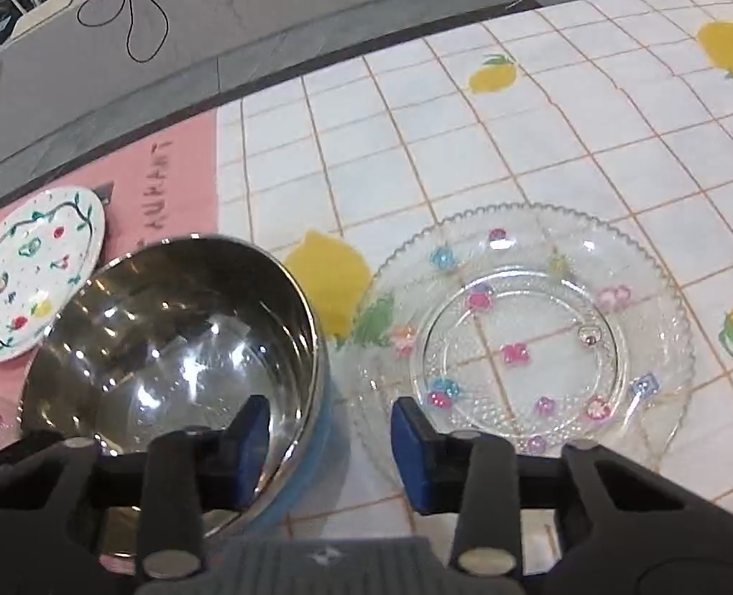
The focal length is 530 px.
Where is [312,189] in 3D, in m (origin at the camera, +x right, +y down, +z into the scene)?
(-0.029, -0.060, 0.294)

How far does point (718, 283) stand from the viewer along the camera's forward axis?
208 mm

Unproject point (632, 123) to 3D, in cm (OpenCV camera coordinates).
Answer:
(15.4, -9.8, 27.1)

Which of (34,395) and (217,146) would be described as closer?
(34,395)

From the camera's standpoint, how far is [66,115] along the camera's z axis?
1182 millimetres

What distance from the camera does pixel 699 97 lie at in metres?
0.272

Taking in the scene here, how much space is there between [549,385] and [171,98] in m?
1.185

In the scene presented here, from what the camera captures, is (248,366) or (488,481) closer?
(488,481)

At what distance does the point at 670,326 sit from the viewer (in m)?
0.196

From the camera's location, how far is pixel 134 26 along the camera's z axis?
1.061 m

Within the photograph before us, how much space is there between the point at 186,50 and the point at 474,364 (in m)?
1.228

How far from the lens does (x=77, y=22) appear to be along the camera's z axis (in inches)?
39.44

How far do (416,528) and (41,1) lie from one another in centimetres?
149.6

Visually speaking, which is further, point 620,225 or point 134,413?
point 620,225

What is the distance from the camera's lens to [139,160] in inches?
13.88

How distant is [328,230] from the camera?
0.901ft

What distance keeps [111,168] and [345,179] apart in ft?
0.616

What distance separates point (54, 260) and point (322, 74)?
22.5 cm

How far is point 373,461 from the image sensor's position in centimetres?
20.4

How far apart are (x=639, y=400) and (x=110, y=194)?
33.6 cm

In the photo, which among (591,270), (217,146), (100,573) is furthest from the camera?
(217,146)

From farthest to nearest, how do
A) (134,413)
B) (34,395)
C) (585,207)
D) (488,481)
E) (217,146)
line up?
1. (217,146)
2. (585,207)
3. (134,413)
4. (34,395)
5. (488,481)

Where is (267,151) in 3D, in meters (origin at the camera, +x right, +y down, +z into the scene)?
(-0.061, -0.090, 0.322)
